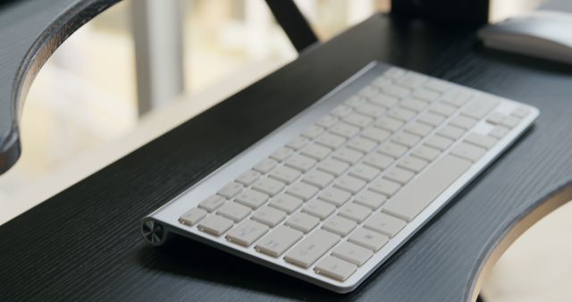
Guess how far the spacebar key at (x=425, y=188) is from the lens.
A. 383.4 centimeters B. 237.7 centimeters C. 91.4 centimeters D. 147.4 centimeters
C.
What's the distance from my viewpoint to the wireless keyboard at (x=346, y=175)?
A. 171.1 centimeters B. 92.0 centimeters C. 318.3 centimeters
B.
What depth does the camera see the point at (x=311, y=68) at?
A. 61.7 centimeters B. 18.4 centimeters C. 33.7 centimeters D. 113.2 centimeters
D.
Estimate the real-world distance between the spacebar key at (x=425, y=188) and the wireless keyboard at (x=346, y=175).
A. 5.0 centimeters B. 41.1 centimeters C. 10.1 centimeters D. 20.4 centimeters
A.
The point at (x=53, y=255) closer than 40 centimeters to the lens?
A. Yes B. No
B.
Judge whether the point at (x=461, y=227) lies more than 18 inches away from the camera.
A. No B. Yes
B.
